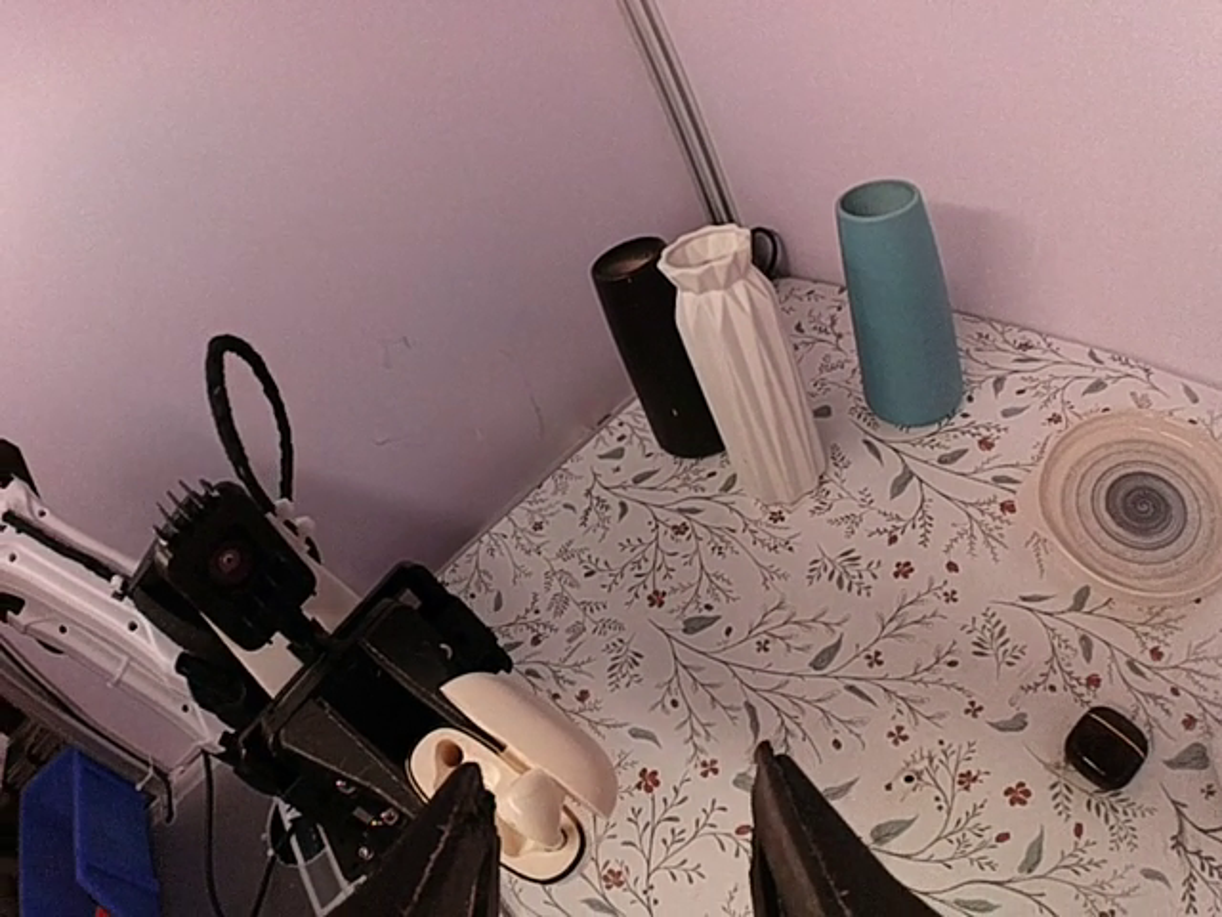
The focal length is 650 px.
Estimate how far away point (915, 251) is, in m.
0.447
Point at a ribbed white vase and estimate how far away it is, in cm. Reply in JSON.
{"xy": [728, 316], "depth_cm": 44.6}
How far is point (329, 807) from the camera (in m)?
0.194
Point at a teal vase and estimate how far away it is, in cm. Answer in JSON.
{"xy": [888, 247], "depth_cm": 44.5}
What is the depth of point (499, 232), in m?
0.680
